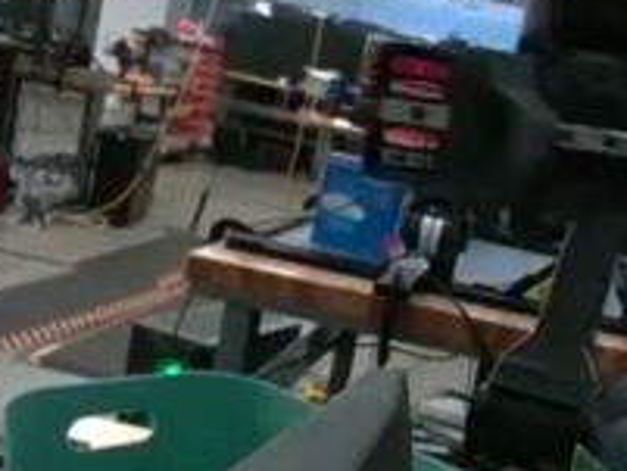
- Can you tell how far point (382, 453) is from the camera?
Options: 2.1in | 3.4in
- 3.4in
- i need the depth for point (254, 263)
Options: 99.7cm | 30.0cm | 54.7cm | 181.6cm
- 181.6cm
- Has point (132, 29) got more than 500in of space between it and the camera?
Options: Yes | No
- No
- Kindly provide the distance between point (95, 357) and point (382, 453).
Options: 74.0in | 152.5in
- 152.5in
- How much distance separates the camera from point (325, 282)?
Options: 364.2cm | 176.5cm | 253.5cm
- 176.5cm
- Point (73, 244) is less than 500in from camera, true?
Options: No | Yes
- Yes
